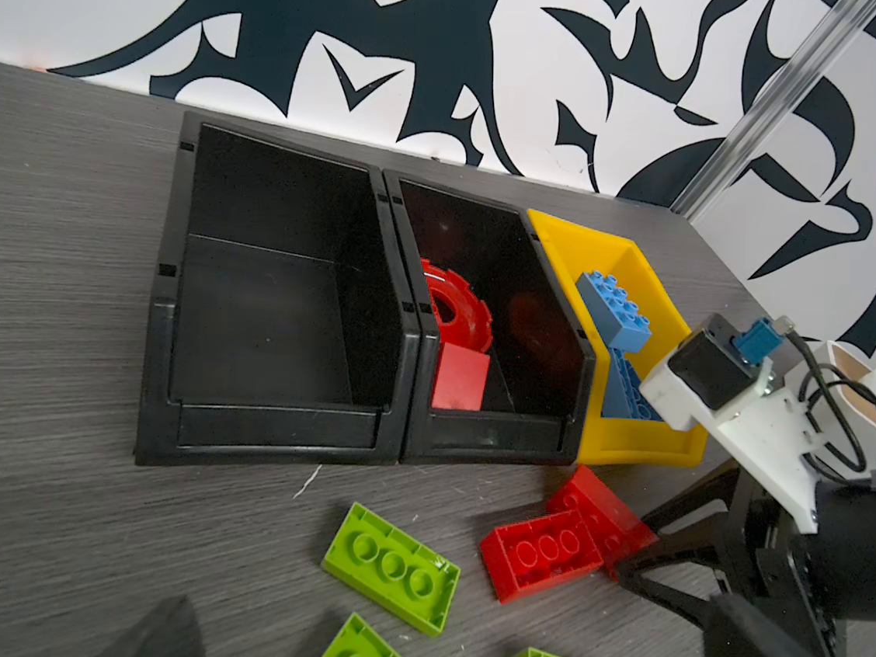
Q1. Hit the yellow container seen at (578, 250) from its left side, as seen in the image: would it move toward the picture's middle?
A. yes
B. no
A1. B.

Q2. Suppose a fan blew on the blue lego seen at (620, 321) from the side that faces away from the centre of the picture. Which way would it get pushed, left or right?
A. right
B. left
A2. B.

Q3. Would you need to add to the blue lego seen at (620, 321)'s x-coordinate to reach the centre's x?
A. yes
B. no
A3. B.

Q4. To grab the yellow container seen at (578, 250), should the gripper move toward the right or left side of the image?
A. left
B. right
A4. B.

